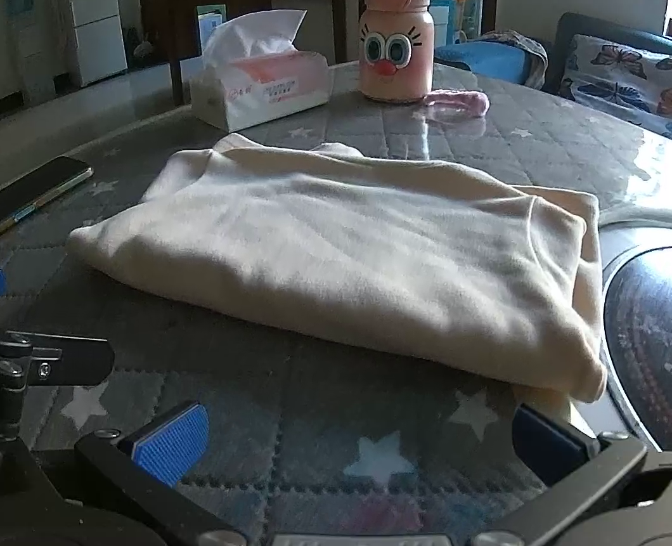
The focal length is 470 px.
Prompt: What's the z-distance of pixel (x=562, y=414) from the camera in centimeters?
Response: The camera is separated from pixel (x=562, y=414) by 16.8cm.

Prompt: Q: distance between pixel (x=644, y=533) and pixel (x=13, y=145) in centimeters?
Response: Between pixel (x=644, y=533) and pixel (x=13, y=145), the distance is 388.2cm.

Prompt: depth of pixel (x=298, y=443)
(in centimeters)
Response: Looking through the camera, pixel (x=298, y=443) is about 16.8cm away.

Prompt: How far is pixel (x=13, y=145) from me, looking through this camera in centimeters?
Response: In this image, the depth of pixel (x=13, y=145) is roughly 285.0cm.

Prompt: Who's closer to the camera, pixel (x=644, y=533) or pixel (x=300, y=75)?
Response: When pixel (x=644, y=533) and pixel (x=300, y=75) are compared by distance to the camera, the closer is pixel (x=644, y=533).

Prompt: camera distance: pixel (x=515, y=465) less than pixel (x=567, y=70)? True or false?
Response: True.

Prompt: What distance separates pixel (x=300, y=75) from pixel (x=515, y=465) in centimeters?
Response: The real-world distance between pixel (x=300, y=75) and pixel (x=515, y=465) is approximately 40.8cm.

